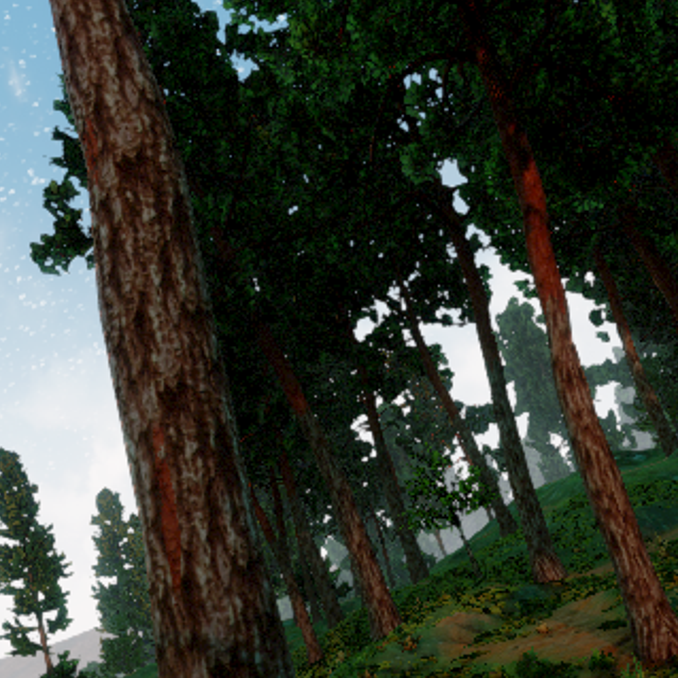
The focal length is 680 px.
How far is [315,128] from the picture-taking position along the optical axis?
25061mm

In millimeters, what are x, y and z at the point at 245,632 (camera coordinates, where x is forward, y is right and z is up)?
(5254, -774, -2424)

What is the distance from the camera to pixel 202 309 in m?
6.84

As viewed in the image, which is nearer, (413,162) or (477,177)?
(413,162)

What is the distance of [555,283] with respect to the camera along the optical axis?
492 inches

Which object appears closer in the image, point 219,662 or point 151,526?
point 219,662

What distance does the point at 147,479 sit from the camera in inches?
233

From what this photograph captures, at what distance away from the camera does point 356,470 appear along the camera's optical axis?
62.7 meters

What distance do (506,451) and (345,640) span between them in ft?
44.8

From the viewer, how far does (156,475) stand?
588 cm

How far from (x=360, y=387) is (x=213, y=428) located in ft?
120

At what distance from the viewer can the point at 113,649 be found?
233ft

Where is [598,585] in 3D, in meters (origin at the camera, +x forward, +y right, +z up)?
(18.77, 7.40, -7.12)

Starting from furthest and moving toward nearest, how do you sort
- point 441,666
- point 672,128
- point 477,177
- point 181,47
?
point 181,47, point 477,177, point 441,666, point 672,128

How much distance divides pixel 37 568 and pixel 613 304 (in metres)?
54.8

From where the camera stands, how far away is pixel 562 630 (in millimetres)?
14192

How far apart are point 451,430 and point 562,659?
67.5 metres

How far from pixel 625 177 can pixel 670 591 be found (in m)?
8.43

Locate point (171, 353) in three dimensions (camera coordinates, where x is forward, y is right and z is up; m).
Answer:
(6.36, -1.58, -0.18)

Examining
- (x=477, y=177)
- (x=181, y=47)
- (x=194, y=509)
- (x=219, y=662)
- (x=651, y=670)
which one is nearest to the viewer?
(x=219, y=662)

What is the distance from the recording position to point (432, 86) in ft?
64.1

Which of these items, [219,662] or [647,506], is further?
[647,506]

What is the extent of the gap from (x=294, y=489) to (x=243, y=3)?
3425 centimetres
